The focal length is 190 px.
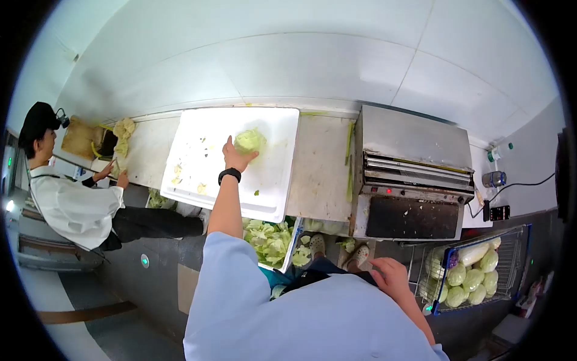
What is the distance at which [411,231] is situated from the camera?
1.660 feet

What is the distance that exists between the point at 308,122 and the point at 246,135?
27.7cm

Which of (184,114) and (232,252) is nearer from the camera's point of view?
(232,252)

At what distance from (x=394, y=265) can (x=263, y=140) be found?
589 mm

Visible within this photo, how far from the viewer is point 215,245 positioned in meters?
0.327

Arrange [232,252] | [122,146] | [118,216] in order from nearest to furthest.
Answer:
[232,252]
[118,216]
[122,146]

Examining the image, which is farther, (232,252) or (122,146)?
(122,146)

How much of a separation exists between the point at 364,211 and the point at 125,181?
1.256 m

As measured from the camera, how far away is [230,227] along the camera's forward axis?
1.362 ft

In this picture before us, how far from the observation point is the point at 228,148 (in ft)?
1.996

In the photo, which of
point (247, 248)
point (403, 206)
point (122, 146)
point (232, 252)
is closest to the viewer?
point (232, 252)

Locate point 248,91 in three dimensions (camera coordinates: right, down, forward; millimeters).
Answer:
(-161, -359, 683)

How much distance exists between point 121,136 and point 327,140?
1.405 m

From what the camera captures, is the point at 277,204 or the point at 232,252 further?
the point at 277,204

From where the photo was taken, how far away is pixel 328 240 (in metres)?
1.398

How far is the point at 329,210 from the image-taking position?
0.679 m

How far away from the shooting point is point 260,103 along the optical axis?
0.744m

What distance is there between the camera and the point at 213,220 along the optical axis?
422 millimetres

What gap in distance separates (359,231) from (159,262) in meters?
2.159

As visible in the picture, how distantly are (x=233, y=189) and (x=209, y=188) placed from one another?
29.2cm

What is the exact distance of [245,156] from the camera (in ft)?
1.901

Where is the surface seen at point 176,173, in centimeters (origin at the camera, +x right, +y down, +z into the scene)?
(-52.1, -3.1, 75.9)

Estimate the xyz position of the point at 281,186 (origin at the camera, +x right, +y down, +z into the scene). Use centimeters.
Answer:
(-2.7, 2.2, 68.3)
